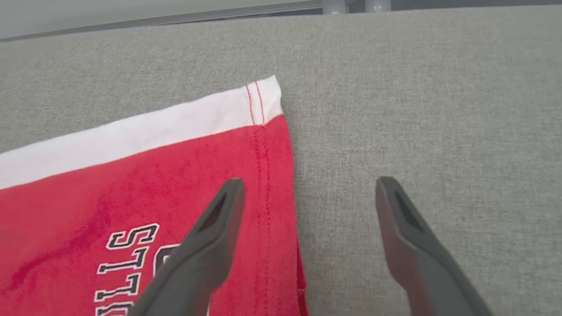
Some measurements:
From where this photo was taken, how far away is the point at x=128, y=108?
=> 20.0 cm
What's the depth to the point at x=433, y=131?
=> 14.4 cm
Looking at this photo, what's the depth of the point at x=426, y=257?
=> 7.3 cm
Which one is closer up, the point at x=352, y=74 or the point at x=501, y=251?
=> The point at x=501, y=251
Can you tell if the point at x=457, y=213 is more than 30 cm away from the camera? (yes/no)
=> No
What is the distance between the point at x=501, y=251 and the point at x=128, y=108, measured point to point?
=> 20.3 cm
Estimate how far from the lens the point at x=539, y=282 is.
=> 11.1 cm
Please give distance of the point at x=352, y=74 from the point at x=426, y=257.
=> 11.8 cm
